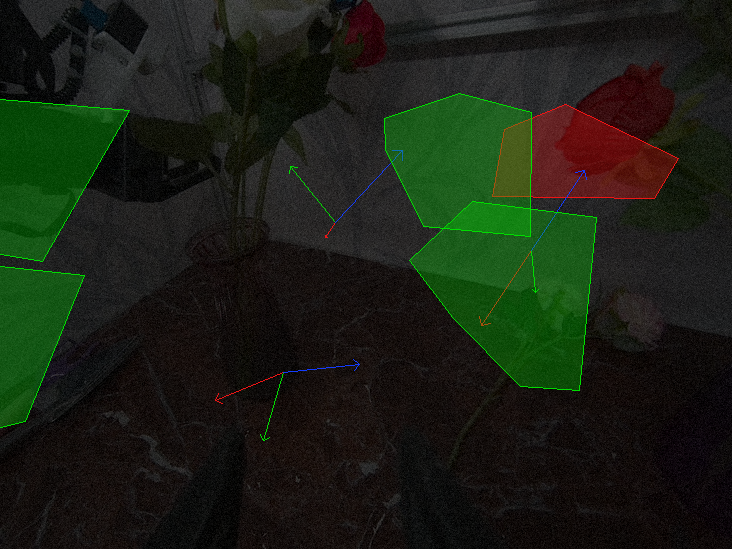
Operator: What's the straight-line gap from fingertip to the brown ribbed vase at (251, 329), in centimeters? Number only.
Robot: 34.0
